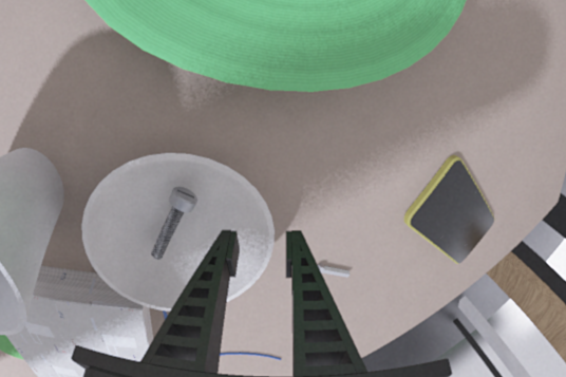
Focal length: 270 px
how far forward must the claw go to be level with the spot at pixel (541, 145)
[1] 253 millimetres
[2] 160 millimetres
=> 2
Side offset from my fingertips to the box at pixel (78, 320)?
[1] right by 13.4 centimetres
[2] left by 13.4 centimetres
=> 2
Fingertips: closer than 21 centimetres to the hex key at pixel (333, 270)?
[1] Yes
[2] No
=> 1
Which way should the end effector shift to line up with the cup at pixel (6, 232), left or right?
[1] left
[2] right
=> 1
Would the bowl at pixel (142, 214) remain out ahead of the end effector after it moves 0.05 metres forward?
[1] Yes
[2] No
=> 2
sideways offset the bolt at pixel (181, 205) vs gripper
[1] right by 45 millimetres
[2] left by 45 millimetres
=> 2
